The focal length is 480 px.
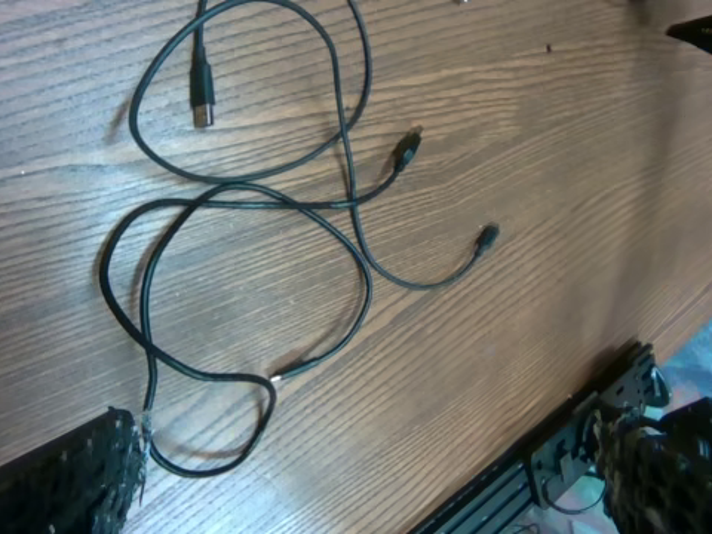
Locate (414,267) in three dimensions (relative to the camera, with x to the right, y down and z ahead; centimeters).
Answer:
(5.0, 0.1, 40.6)

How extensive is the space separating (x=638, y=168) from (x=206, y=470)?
1.875 ft

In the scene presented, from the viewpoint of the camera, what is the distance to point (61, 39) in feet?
0.897

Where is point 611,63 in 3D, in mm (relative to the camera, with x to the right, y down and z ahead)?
(292, -232, 532)

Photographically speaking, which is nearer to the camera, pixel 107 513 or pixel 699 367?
pixel 107 513

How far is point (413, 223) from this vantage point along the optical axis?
0.404 m

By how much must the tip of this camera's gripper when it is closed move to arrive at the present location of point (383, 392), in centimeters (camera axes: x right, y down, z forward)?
(2.0, 6.9, 30.2)

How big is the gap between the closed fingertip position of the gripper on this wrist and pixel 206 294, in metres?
0.248

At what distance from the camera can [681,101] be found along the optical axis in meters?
0.615

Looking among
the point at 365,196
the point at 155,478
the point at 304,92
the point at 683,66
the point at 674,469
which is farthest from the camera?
the point at 683,66

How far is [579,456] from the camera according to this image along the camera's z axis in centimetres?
49.3

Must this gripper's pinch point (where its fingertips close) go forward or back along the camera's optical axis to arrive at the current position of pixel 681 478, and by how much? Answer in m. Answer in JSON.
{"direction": "back", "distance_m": 0.024}

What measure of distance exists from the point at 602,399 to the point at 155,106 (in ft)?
1.685

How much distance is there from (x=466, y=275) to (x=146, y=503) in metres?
0.303

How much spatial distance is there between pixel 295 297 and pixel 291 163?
0.314 feet

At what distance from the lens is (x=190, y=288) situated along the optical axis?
1.036 ft

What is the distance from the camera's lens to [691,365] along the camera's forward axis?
979mm

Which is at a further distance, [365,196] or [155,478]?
[365,196]

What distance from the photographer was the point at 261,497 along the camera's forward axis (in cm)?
34.8

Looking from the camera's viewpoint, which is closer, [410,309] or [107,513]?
[107,513]

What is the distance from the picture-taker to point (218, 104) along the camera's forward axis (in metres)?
0.318

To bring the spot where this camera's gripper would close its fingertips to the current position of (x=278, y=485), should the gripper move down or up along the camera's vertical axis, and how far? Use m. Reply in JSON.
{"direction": "down", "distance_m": 0.126}

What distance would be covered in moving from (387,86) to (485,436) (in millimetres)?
334

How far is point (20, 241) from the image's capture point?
0.883 ft

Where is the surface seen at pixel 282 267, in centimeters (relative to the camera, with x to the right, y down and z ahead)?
(-5.2, 0.1, 34.7)

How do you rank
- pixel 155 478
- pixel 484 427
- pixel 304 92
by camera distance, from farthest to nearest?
pixel 484 427 → pixel 304 92 → pixel 155 478

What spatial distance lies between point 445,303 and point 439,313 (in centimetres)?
1.1
